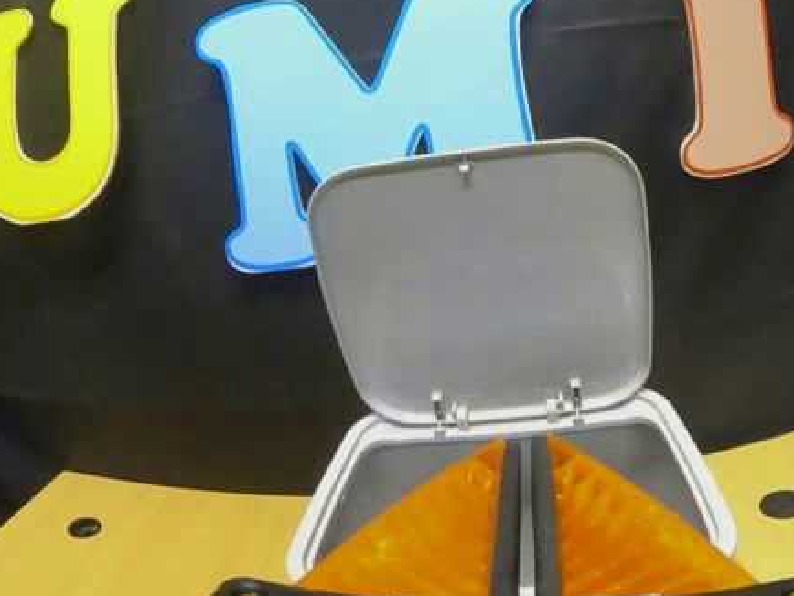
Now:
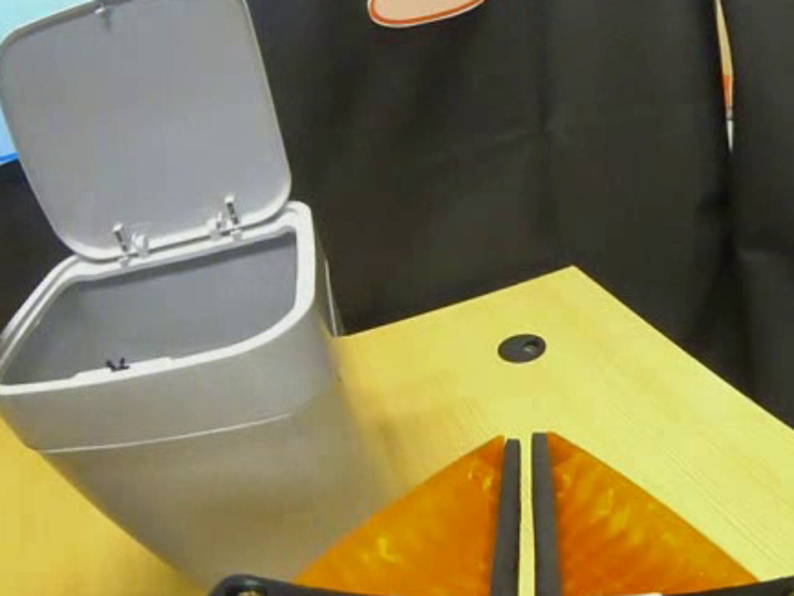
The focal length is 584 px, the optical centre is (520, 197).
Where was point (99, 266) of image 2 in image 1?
[407, 430]
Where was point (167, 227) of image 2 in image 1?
[495, 401]
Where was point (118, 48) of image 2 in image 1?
[475, 209]
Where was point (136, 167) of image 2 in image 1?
[474, 340]
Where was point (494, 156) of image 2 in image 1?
[784, 310]
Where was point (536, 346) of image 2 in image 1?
out of view
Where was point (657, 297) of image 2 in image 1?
out of view
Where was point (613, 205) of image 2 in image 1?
out of view
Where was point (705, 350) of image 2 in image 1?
out of view
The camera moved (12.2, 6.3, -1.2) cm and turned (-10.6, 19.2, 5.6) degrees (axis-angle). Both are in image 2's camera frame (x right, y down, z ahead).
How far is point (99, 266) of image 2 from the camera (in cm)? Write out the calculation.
Same point in image 1: (407, 430)
Lens distortion: too large to triangulate
Estimated depth: about 33.2 cm
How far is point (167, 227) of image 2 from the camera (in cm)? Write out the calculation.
Same point in image 1: (495, 401)
Lens distortion: too large to triangulate
Estimated depth: about 34.9 cm
